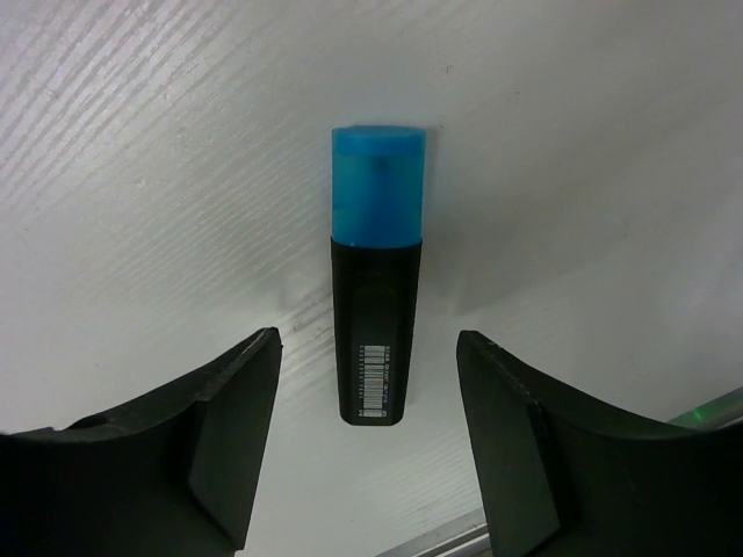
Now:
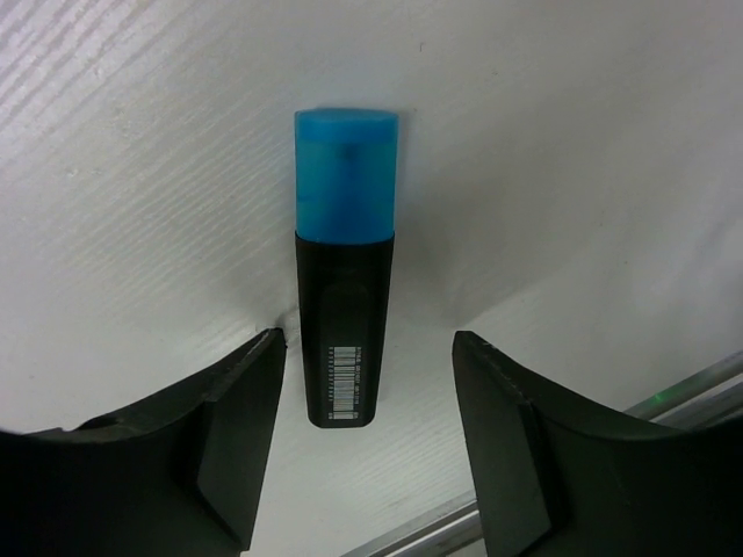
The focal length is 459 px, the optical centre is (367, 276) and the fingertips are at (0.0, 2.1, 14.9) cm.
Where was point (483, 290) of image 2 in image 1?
[509, 296]
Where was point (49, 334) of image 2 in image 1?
[114, 326]
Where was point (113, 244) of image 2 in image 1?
[172, 246]
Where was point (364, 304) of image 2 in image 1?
[393, 305]
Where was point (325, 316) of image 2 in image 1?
[356, 316]
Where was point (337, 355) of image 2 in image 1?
[367, 354]
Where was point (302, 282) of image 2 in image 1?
[336, 283]
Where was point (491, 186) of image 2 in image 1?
[514, 196]
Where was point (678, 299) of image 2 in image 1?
[710, 313]
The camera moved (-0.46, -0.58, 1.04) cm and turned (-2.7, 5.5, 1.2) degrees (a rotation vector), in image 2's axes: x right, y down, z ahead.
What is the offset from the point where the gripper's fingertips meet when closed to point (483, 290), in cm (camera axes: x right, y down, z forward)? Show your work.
Same point in image 1: (509, 296)
Lens distortion: small
Corrected for the turn = (509, 296) rotated by (2.7, -5.5, -1.2) degrees = (462, 272)
Disparity in x = 462 − 483 = -21 px
Pixels from centre = 462 − 367 = 95 px
Depth = (focal length × move right − pixels from centre × move ahead) / disparity = (459 × (-0.46) − 95 × 1.04) / (-21) = (-211.14 − 98.8) / (-21) = -309.94 / (-21) = 14.8 cm
Right of the camera = (x − centre x) × depth / focal length = (483 − 367) × 14.8 / 459 = 3.7 cm
Down from the camera = (y − centre y) × depth / focal length = (290 − 276) × 14.8 / 459 = 0.5 cm
From the fingertips = (right, down, depth) − fingertips = (3.7, 0.5, 14.8) − (0.0, 2.1, 14.9) = (3.7, -1.6, -0.1) cm
Between the fingers? maybe
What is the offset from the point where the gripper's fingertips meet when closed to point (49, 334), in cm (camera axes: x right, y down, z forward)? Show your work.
Same point in image 1: (114, 326)
Lens distortion: small
Corrected for the turn = (114, 326) rotated by (2.7, -5.5, -1.2) degrees = (55, 313)
Disparity in y = 313 − 334 = -21 px
Pixels from centre = 313 − 276 = 37 px
Depth = (focal length × move down − pixels from centre × move ahead) / disparity = (459 × (-0.58) − 37 × 1.04) / (-21) = (-266.22 − 38.48) / (-21) = -304.7 / (-21) = 14.5 cm
Right of the camera ≈ -10.2 cm
Down from the camera ≈ 1.9 cm
From the fingertips = (right, down, depth) − fingertips = (-10.2, 1.9, 14.5) − (0.0, 2.1, 14.9) = (-10.2, -0.2, -0.4) cm
Between the fingers? no
